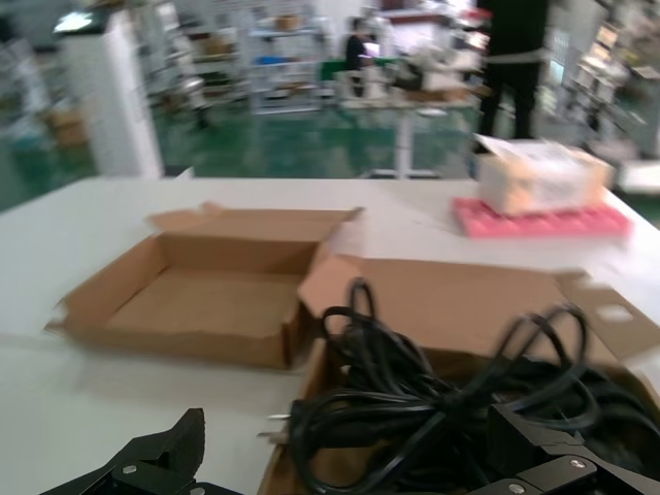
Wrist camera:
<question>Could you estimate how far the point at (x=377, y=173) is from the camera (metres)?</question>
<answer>3.08</answer>
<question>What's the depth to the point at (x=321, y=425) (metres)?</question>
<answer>0.23</answer>
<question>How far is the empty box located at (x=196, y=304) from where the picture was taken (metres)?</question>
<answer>0.49</answer>
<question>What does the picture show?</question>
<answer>Open cardboard boxes on a white table in a workshop, with black gripper parts visible at the bottom edge.</answer>
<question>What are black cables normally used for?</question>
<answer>Carrying power or signals</answer>
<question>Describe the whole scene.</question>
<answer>A white table holds two open cardboard boxes, one empty and one filled with bundled black cables. Farther back on the table, a small package sits on a pink slab. Behind it is a blurry workshop with a green floor, shelves, equipment and people.</answer>
